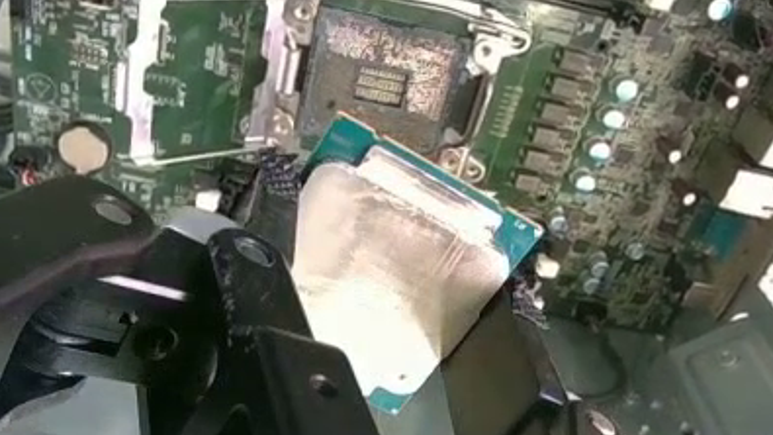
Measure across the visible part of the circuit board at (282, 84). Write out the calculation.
Physical span ≈ 29.4 cm
Endpoints: (16, 84), (768, 84)
Apparent span = 768 - 16 = 752 px
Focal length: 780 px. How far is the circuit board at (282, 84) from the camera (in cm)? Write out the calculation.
Depth = focal length × physical span / apparent span = 780 × 29.4 / 752 = 30.5 cm
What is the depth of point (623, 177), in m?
0.32
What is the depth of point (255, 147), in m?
0.32
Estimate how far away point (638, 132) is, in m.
0.31
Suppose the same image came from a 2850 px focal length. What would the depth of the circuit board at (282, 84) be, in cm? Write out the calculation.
Depth = focal length × physical span / apparent span = 2850 × 29.4 / 752 = 111.4 cm
